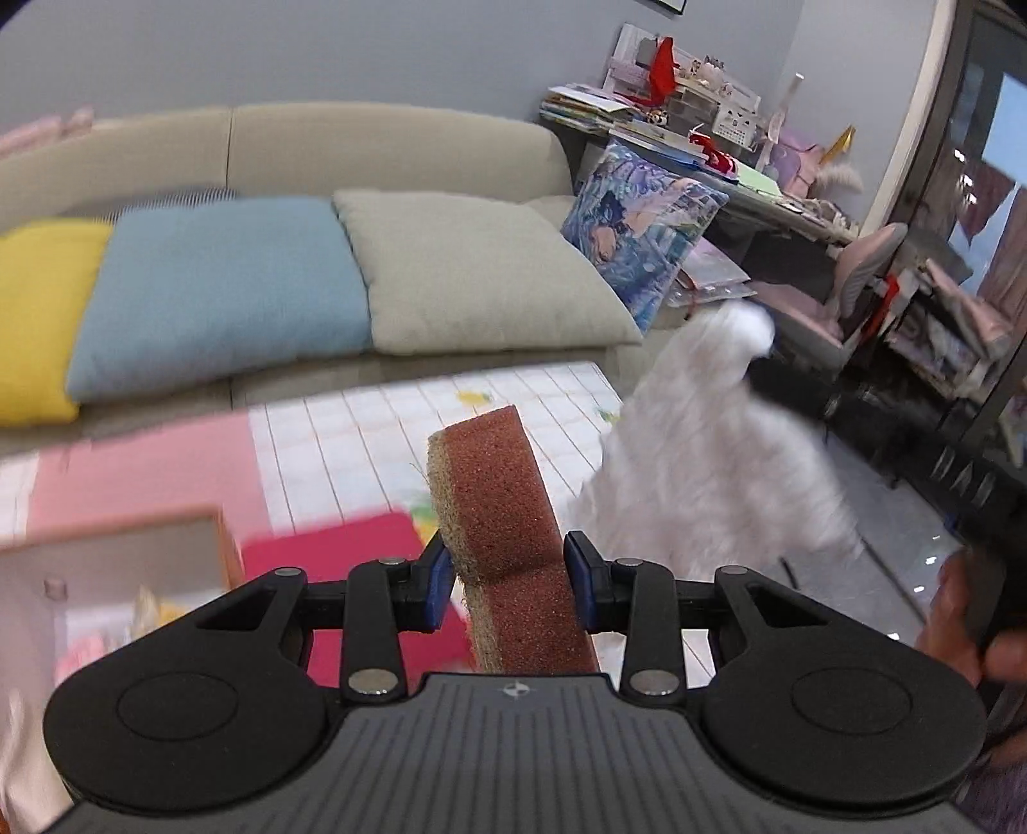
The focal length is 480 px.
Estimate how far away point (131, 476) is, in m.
0.38
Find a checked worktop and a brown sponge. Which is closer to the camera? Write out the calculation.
Checked worktop: pixel (398, 437), depth ≈ 52.4 cm
Brown sponge: pixel (497, 513), depth ≈ 12.6 cm
Compare the depths: 12.6 < 52.4
Answer: brown sponge
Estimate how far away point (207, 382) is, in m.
0.52
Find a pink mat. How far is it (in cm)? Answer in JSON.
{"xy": [141, 462], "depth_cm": 39.4}
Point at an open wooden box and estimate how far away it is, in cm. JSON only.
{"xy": [122, 544], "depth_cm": 24.2}
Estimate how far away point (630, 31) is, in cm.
117.5
